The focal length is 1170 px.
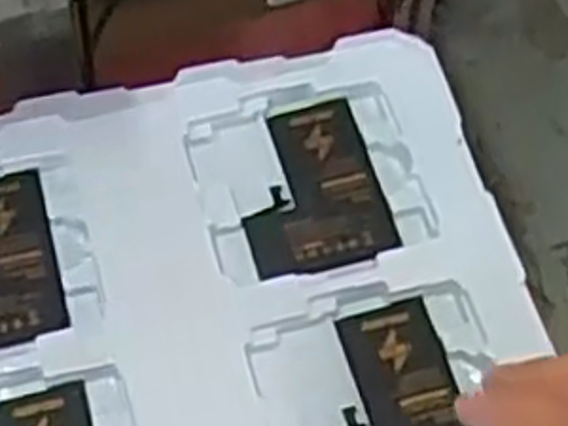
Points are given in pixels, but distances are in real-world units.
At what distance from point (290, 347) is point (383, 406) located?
42 mm

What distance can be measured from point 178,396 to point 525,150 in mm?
811

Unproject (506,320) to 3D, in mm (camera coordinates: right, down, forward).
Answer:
(87, 42, 466)

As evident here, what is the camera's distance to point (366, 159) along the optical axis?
50.2cm

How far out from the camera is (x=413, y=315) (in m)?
0.47

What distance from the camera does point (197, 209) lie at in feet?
1.58

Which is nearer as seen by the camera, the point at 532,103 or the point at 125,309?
the point at 125,309

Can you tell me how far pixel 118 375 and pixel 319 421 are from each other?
0.256 ft

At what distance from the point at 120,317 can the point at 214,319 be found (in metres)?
0.04

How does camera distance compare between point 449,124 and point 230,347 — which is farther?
point 449,124

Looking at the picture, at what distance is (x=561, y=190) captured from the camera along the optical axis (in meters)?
1.16

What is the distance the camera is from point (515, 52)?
1241 millimetres

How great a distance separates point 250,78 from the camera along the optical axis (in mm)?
516

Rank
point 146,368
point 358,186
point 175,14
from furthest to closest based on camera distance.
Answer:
point 175,14 > point 358,186 > point 146,368

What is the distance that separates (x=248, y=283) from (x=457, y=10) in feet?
2.78

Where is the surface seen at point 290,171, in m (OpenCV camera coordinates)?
(0.003, -0.018, 0.498)

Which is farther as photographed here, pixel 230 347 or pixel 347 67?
pixel 347 67

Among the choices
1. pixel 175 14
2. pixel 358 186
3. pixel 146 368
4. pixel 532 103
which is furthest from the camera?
pixel 532 103

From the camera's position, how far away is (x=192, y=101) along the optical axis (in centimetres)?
50.4

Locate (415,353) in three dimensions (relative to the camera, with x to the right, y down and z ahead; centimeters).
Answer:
(5.1, 5.4, 46.1)

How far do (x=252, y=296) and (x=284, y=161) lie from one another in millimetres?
67

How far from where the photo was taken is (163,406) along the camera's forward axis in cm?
43.8

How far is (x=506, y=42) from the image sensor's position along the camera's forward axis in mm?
1244
